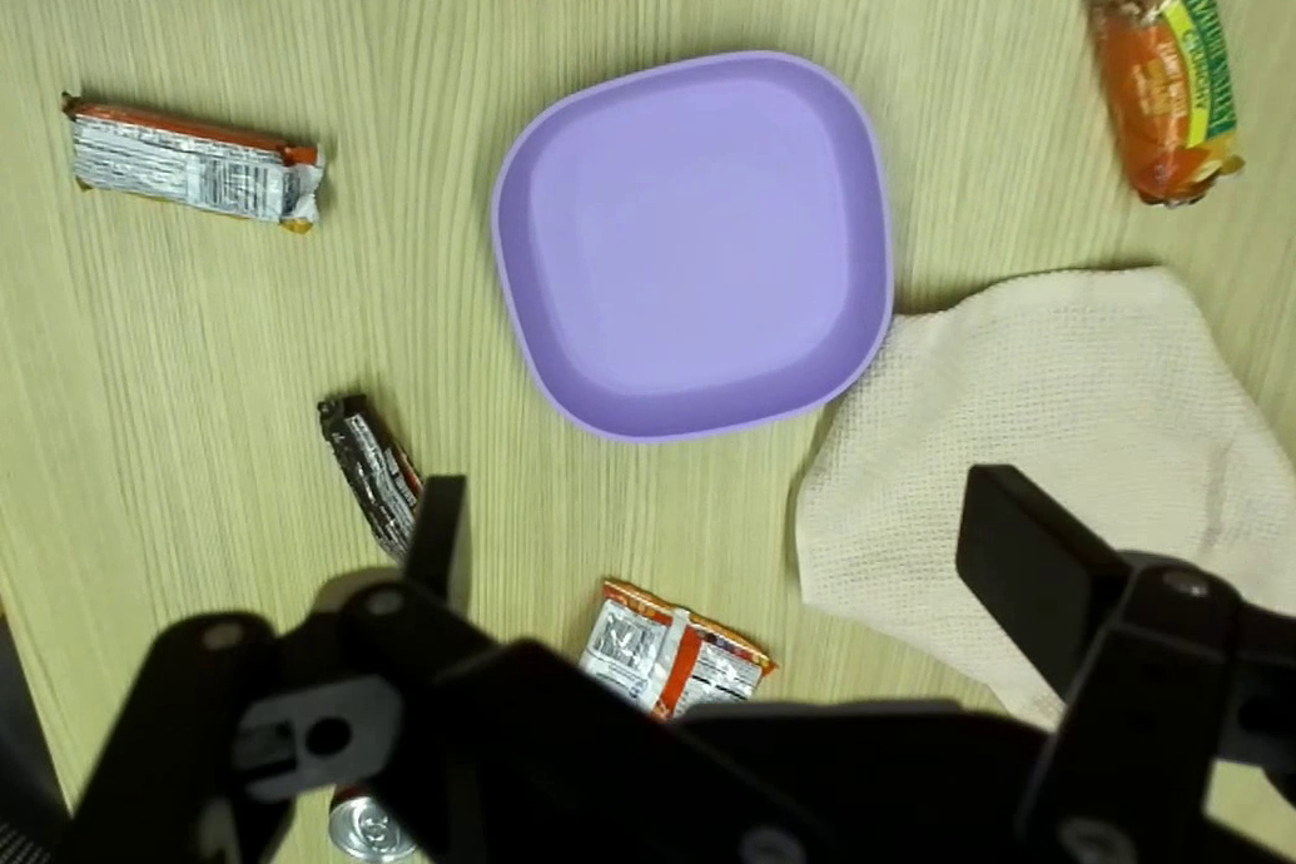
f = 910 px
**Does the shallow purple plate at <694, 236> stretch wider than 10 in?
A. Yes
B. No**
B

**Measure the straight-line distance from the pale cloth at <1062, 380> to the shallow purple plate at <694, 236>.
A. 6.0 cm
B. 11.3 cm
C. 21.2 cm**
C

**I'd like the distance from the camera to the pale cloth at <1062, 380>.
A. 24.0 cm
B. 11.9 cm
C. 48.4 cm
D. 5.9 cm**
C

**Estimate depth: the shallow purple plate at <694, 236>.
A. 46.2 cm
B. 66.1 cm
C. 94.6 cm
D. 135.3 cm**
A

